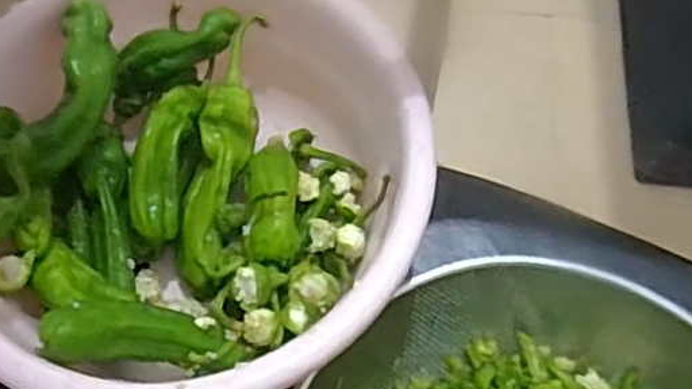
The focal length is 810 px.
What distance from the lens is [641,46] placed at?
4.029ft

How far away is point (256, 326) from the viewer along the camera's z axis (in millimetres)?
528

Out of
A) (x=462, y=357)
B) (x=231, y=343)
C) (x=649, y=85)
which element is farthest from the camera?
(x=649, y=85)

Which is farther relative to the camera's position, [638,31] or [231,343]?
[638,31]

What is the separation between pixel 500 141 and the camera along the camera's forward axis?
4.116ft

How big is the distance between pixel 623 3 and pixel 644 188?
305 millimetres

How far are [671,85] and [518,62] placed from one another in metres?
0.22

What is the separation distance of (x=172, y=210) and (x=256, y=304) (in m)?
0.11

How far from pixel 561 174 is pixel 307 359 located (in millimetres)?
801

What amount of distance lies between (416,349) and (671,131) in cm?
69.6

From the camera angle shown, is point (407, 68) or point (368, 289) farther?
point (407, 68)

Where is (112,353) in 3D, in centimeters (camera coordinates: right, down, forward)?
(-14.6, 9.9, 49.9)

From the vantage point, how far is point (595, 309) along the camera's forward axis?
2.000ft

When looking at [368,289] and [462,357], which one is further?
[462,357]

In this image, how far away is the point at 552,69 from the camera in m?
1.24

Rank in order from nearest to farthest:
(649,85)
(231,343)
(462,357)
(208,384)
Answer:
(208,384)
(231,343)
(462,357)
(649,85)

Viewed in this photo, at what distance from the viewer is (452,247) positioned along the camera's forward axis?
25.14 inches

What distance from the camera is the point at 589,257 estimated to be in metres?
0.64

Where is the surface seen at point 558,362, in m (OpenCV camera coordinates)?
(0.141, 0.112, 0.560)

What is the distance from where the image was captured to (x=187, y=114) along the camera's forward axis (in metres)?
0.59

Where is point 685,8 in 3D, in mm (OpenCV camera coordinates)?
(475, -262, 1169)

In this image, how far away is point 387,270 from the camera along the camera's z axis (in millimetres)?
491

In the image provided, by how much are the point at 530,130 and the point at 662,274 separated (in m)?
0.63
